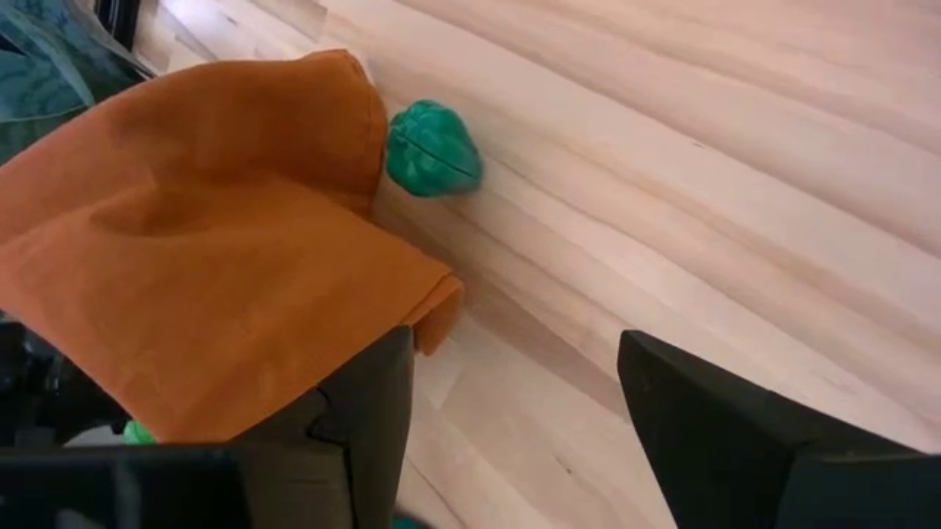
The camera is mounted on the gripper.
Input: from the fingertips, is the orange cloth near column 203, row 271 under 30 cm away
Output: yes
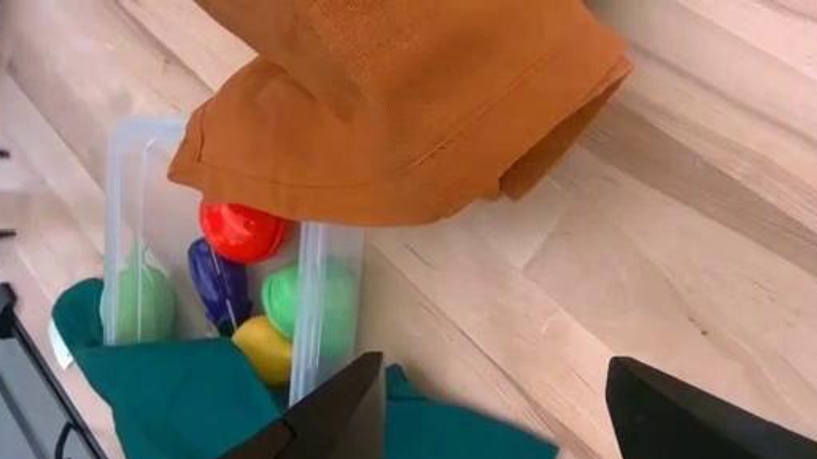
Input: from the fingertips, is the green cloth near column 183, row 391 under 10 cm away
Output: no
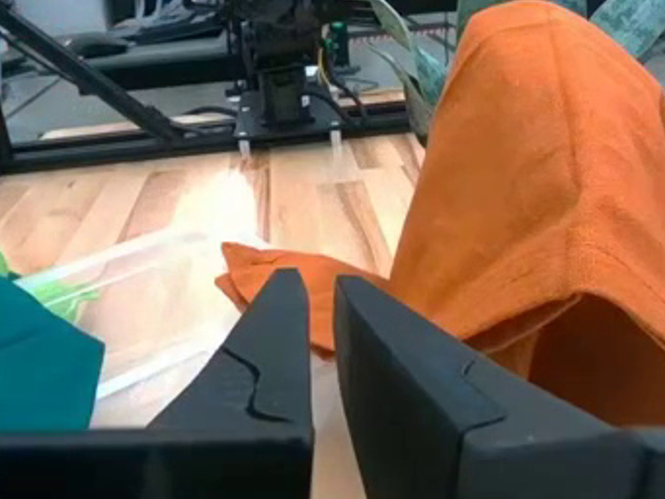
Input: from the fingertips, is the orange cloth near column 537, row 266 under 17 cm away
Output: yes
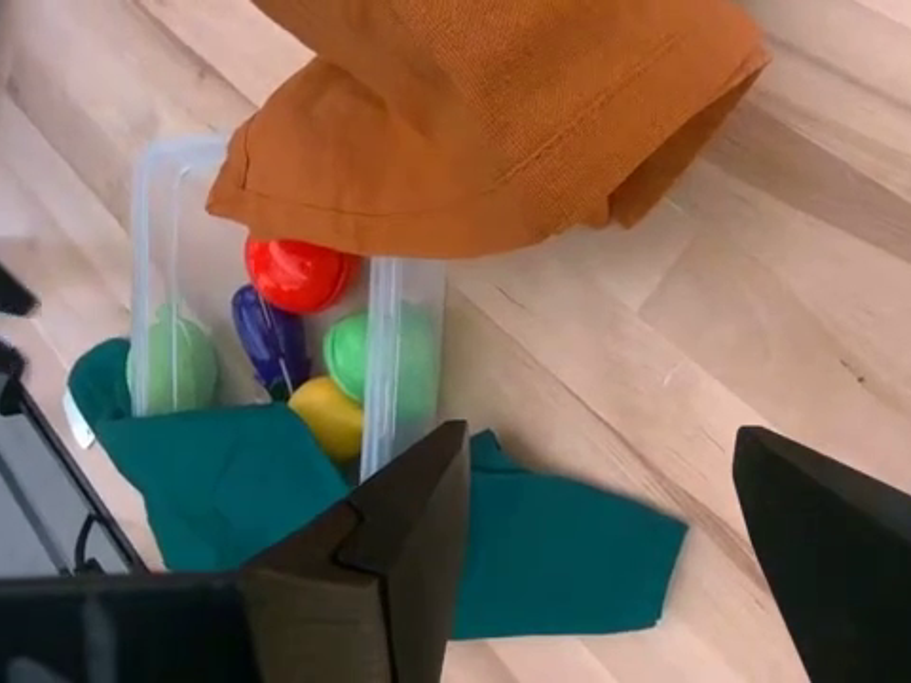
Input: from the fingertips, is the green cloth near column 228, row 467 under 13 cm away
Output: no
